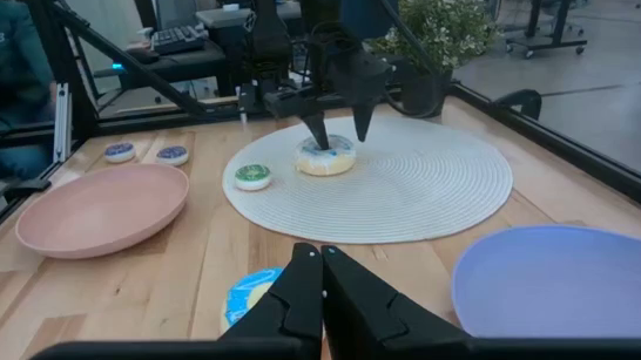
Question: What's the forward offset of the lilac plate located at <554, 280> from the fingertips along the tool axis in cm? Leave out the unit.
Answer: 16.1

Question: What's the forward offset of the pink plate located at <98, 215> from the fingertips along the tool axis in cm? Leave out the unit.
Answer: 33.2

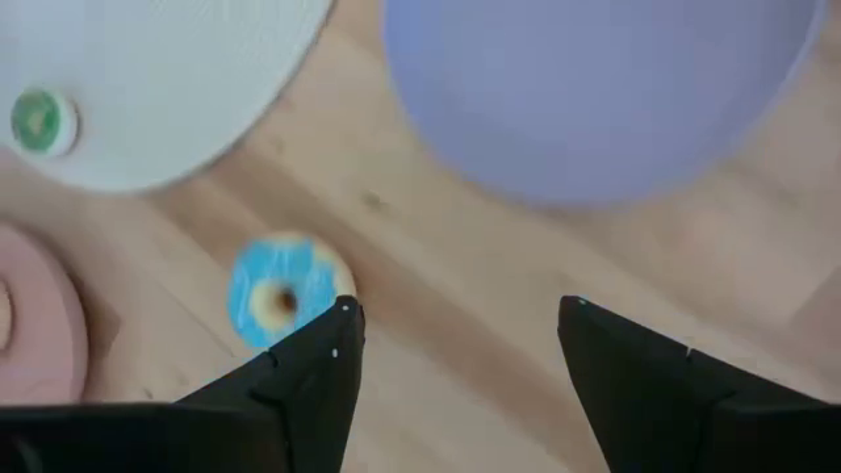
Question: What's the forward offset of the mini blue sprinkled donut located at <291, 280> from the fingertips along the tool axis in cm? Leave out the unit.
Answer: 13.0

Question: What's the forward offset of the mini green donut located at <45, 118> from the fingertips along the tool axis in cm? Leave out the unit.
Answer: 22.9

